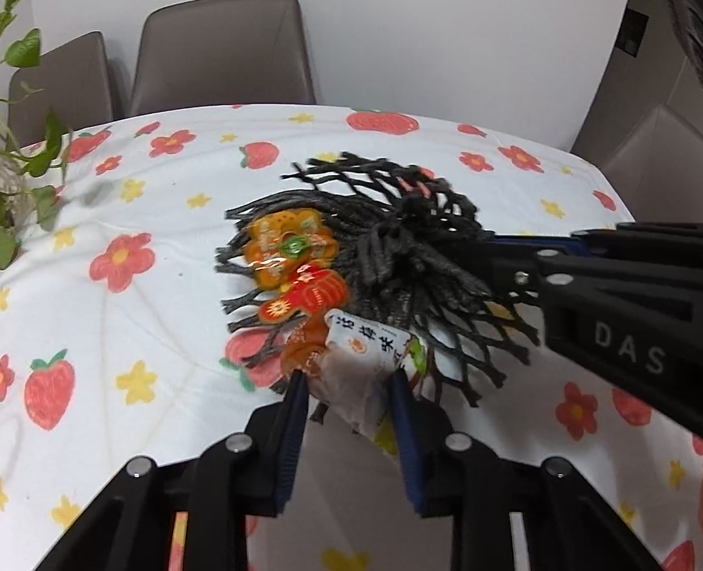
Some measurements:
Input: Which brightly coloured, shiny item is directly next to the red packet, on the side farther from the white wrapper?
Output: The orange flower-shaped packet
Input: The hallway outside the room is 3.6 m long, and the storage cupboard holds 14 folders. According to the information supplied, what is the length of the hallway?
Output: 3.6 m
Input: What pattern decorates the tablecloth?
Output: The white tablecloth is printed with red strawberries and red and yellow flowers.
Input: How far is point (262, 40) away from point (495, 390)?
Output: Roughly 0.790 meters
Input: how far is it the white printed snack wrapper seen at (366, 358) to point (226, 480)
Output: Roughly 0.060 meters
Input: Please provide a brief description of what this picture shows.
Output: A black gripper reaches towards several small colourful packets lying by a bundle of dark cords on a table with a patterned cloth, with chairs and a plant around it.
